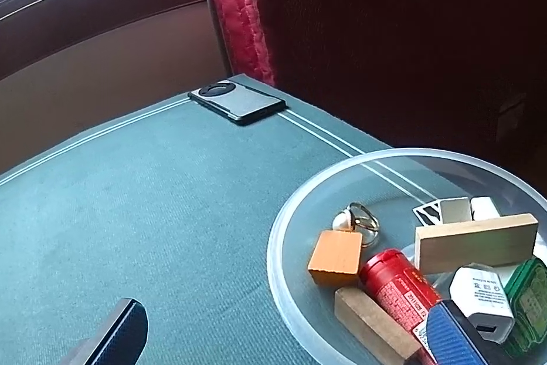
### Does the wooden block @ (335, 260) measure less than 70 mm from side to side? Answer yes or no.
Yes

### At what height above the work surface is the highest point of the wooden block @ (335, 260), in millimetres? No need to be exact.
Measured up from the work surface, the highest point of the wooden block @ (335, 260) is at 38 mm.

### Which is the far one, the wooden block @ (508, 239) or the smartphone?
Measured from the camera, the farther of the wooden block @ (508, 239) and the smartphone is the smartphone.

